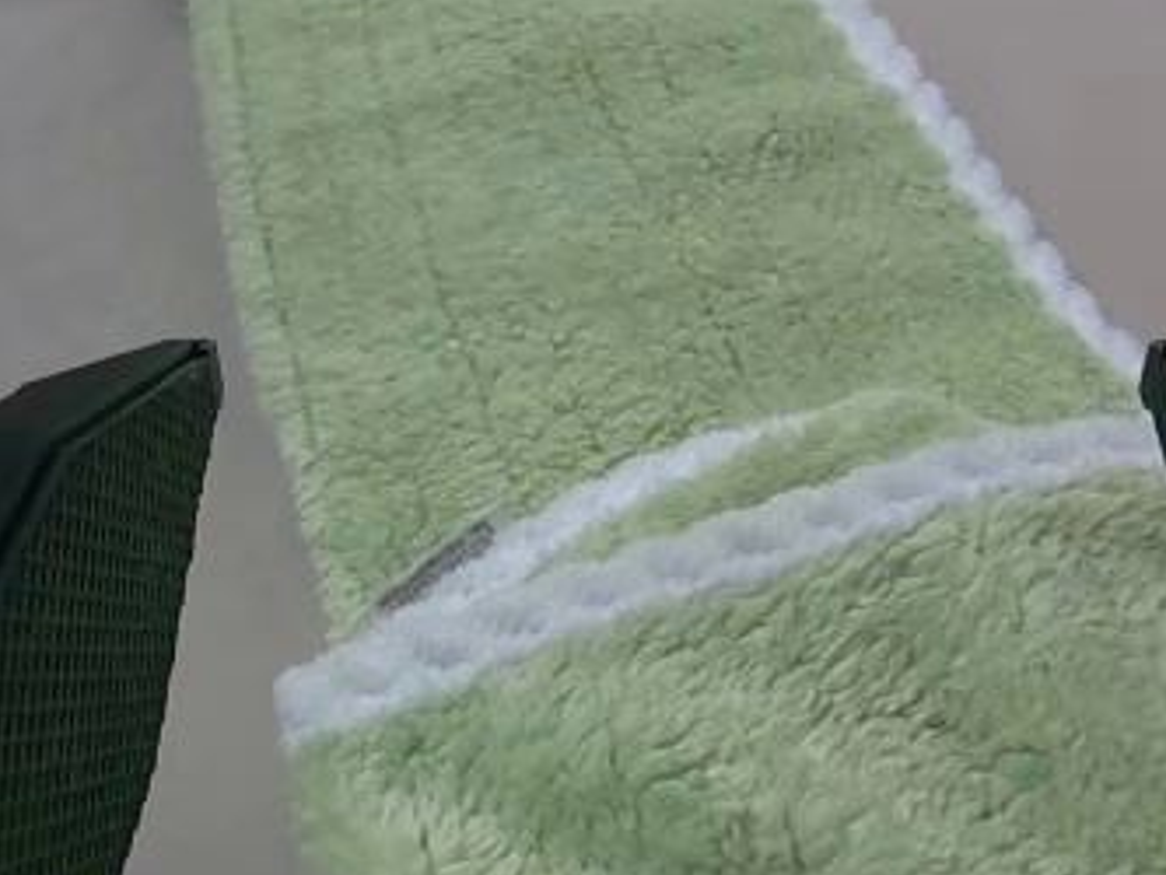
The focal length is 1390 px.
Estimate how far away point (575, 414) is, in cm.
18.8
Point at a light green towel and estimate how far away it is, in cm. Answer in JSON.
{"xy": [768, 715], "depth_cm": 13.6}
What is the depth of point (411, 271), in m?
0.212
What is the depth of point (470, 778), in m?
0.135
